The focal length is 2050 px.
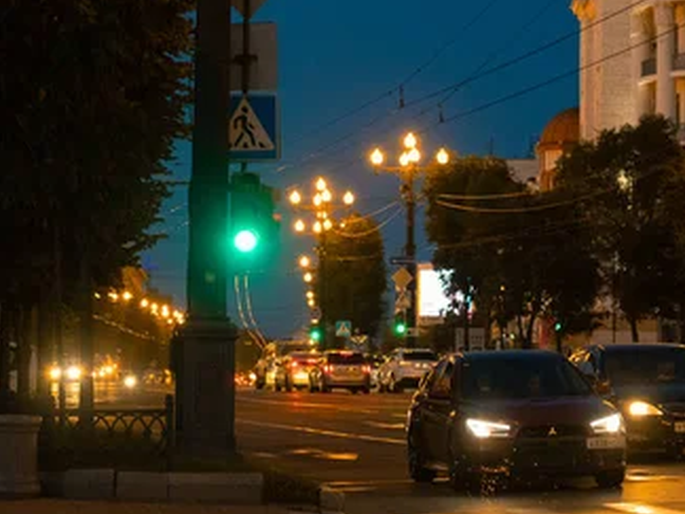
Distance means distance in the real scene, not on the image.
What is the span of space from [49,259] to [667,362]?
349 inches

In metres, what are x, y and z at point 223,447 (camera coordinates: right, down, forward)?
(-1.12, 1.79, 19.33)

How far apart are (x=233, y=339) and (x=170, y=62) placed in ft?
36.2

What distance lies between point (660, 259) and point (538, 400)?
169ft

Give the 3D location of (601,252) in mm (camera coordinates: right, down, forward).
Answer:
(9592, -157, 76069)

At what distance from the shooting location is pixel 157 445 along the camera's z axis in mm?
20347

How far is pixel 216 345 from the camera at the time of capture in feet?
62.9

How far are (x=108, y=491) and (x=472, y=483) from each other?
443 cm

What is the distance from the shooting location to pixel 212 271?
1932 cm

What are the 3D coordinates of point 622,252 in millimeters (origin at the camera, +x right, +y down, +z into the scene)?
(9915, -150, 72693)

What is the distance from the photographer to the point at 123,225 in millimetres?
29860

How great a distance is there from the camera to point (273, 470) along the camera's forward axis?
19631 mm

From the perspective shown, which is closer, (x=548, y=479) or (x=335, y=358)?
(x=548, y=479)

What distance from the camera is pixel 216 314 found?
19.3m

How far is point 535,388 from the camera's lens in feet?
72.9

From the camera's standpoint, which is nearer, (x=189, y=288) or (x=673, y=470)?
(x=189, y=288)

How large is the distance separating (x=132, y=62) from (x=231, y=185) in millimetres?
9276

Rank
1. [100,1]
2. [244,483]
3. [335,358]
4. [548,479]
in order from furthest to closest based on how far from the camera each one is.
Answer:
[335,358], [100,1], [548,479], [244,483]

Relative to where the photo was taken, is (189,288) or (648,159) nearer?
(189,288)

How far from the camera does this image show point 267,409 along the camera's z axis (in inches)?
2005

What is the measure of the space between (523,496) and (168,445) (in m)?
3.72

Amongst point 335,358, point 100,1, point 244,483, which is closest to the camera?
point 244,483

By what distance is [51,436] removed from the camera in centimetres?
2162
